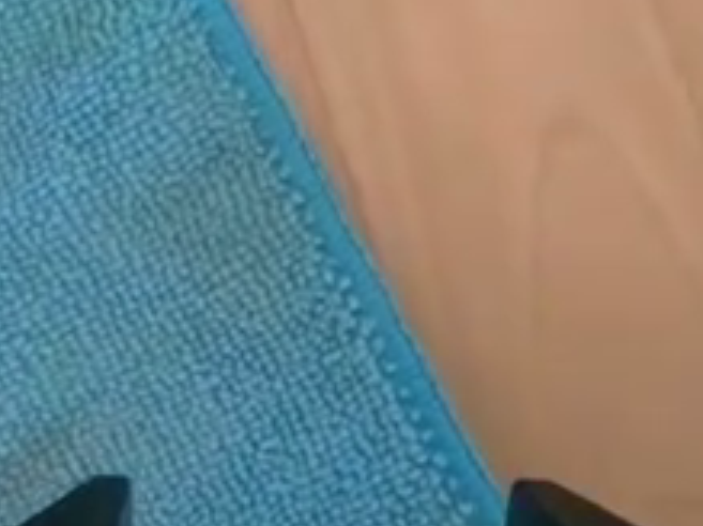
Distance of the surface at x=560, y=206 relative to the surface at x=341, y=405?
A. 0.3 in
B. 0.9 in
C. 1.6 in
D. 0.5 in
C
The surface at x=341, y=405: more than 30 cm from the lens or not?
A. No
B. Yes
A
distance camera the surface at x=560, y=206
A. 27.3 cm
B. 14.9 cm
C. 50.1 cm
B
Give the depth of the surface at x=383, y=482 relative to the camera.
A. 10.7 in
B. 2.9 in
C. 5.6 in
C
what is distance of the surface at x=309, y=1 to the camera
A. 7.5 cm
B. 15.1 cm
B
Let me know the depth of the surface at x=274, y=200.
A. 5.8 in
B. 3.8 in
A
